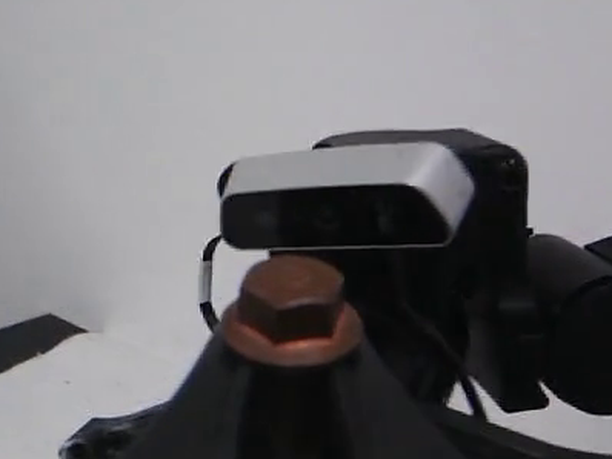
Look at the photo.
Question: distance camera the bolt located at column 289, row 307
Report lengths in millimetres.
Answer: 95 millimetres

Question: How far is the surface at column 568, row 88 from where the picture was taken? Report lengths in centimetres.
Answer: 63.5 centimetres

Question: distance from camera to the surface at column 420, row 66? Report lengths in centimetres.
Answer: 68.4 centimetres

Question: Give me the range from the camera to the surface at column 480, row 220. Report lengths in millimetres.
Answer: 260 millimetres

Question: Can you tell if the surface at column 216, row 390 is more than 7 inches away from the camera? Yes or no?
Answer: no

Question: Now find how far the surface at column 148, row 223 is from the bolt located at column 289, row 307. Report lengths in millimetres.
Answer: 784 millimetres

